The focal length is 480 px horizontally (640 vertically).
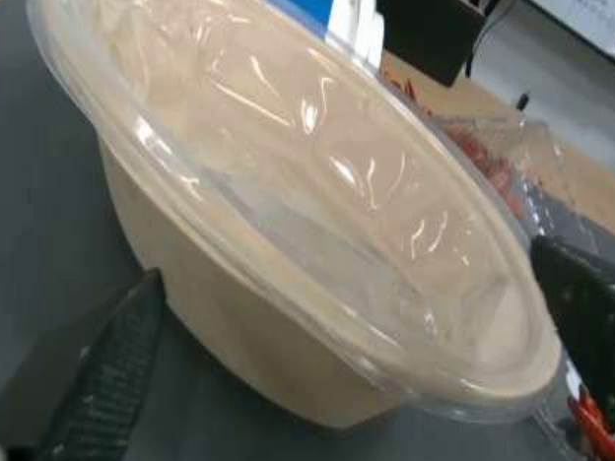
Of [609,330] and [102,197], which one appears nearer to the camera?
[609,330]

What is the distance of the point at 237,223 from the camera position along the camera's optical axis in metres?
0.112

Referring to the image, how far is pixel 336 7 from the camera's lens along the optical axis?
0.852 feet

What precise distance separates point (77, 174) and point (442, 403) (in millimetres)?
170

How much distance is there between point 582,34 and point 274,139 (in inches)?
106.36

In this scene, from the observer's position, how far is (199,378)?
0.172 metres

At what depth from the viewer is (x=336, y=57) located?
0.776 feet

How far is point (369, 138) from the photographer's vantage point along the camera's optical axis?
0.226 m

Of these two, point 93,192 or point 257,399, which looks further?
point 93,192

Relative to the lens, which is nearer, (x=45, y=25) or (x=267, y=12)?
(x=45, y=25)

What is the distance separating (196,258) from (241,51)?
0.394ft

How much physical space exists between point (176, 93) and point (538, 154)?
1.003ft

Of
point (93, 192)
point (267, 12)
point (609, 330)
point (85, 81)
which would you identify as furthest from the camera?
point (267, 12)

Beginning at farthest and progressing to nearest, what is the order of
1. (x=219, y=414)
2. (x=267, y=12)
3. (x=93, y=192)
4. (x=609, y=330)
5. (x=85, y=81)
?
1. (x=267, y=12)
2. (x=93, y=192)
3. (x=219, y=414)
4. (x=85, y=81)
5. (x=609, y=330)

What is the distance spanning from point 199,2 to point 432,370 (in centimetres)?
17.5

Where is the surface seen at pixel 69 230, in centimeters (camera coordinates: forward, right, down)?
(18.8, -9.4, 0.0)

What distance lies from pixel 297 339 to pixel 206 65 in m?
0.131

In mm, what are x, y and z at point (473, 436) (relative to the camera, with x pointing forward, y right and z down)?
(216, 75, 70)

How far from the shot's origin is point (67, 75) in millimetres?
130

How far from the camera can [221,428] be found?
16.3cm

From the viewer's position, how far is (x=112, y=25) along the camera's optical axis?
0.183m

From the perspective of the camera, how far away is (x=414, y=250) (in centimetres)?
20.2

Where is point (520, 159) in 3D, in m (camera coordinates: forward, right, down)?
(0.388, 0.173, -0.043)
